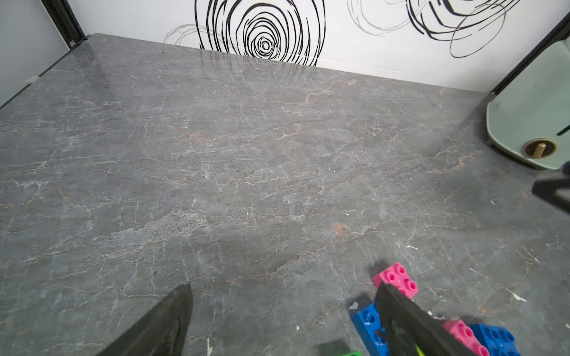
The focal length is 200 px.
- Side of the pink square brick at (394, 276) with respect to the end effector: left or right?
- Looks like right.
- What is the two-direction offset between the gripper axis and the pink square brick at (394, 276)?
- You'd move 120mm right and 94mm down.
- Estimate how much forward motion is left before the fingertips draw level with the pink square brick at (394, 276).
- That'd be 84mm.
